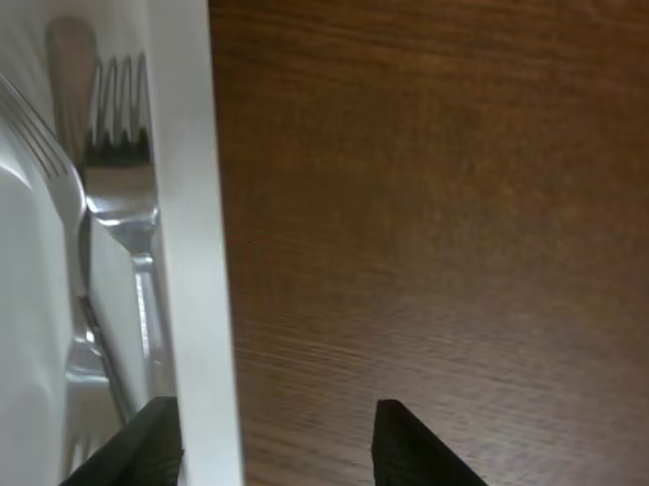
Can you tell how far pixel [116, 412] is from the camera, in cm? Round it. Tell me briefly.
About 19 centimetres from the camera.
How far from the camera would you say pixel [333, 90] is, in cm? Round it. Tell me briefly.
That's 18 centimetres.
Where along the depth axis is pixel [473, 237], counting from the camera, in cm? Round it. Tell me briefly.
It's about 19 centimetres away.
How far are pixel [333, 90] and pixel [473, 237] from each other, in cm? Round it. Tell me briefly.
7 centimetres or so.
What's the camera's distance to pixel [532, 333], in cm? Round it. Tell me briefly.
I'd say 19 centimetres.
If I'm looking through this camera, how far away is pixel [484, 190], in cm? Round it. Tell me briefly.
I'd say 18 centimetres.
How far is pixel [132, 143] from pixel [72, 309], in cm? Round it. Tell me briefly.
Around 7 centimetres, point to point.
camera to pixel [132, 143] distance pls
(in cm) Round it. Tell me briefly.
Close to 17 centimetres.
